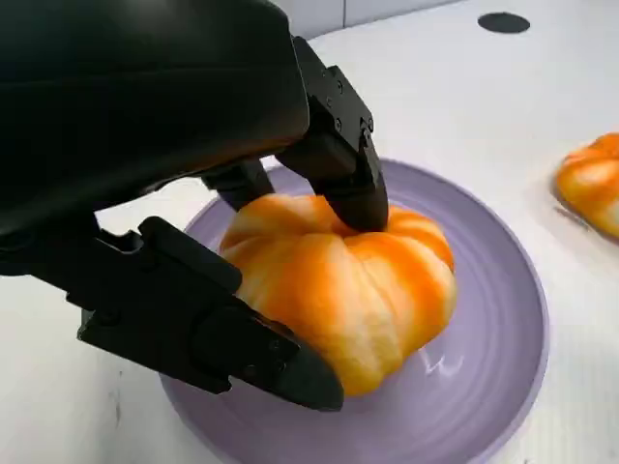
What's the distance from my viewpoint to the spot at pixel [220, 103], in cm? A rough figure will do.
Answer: ~7 centimeters.
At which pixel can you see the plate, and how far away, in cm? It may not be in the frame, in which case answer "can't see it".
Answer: [485, 386], 18 centimeters
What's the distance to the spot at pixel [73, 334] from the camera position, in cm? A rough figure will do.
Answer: ~22 centimeters.
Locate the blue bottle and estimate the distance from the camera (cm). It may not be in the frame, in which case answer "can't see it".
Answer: can't see it
